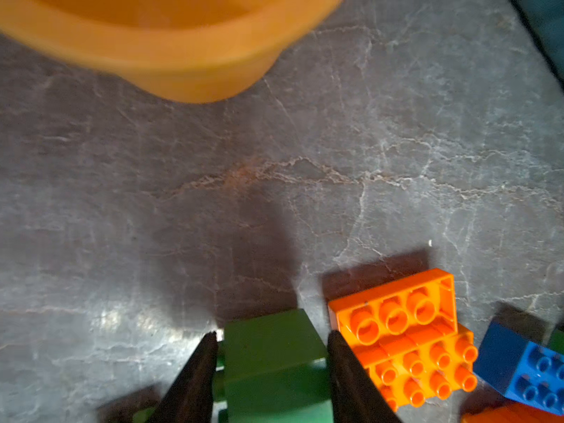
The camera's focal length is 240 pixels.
How far away does the surface at <207, 250> sit from the point where this was shot in centimetres? No need to be exact. Return JSON.

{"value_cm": 11}

Q: distance between the surface at <422, 313> and the surface at <207, 250> in centimetres? No need to be exact. Return JSON.

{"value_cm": 11}

So how far away from us is the surface at <436, 203> in this picture in centimetres? No need to be exact. Return JSON.

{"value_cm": 13}

how far away is the surface at <367, 327> from the camera in this shot
Answer in centimetres. No need to be exact. Return JSON.

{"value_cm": 12}

Along the camera's depth axis, how much farther is the surface at <422, 313> than the surface at <209, 405> in centimetres? No need to be exact. Return JSON.

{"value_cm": 7}

